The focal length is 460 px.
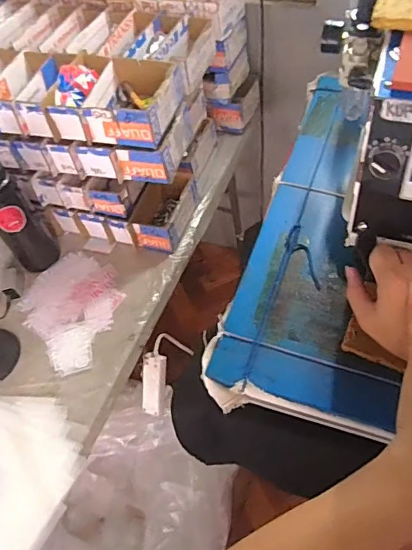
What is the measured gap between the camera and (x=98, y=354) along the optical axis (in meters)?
0.862

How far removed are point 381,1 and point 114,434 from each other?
99.9 cm

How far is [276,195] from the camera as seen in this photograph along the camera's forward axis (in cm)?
66.1

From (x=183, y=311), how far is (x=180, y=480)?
0.780m

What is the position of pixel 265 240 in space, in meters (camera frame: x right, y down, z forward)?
(0.082, -0.049, 0.614)

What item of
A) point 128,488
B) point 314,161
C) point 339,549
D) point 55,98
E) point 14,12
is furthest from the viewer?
point 128,488

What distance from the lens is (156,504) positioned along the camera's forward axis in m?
1.057

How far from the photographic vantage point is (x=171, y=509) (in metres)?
1.030

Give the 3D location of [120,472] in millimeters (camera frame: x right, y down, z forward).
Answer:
(-206, 483, 1214)

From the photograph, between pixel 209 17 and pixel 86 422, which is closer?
pixel 86 422

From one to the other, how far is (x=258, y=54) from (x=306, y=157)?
1.793 ft

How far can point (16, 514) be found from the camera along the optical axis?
718 mm

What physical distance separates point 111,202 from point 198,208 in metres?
0.214

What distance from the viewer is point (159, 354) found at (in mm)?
937

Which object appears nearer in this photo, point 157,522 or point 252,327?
point 252,327

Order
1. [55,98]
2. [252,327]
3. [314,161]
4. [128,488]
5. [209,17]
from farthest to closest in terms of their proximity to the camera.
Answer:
[128,488], [209,17], [55,98], [314,161], [252,327]

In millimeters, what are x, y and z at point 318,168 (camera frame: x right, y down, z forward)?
(176, -168, 681)

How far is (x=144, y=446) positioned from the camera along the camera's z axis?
1086 mm

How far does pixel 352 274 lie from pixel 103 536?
3.242ft

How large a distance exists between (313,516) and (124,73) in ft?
2.550

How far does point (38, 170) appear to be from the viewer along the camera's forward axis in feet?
2.980

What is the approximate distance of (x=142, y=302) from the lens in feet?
2.969

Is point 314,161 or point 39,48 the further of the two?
point 39,48
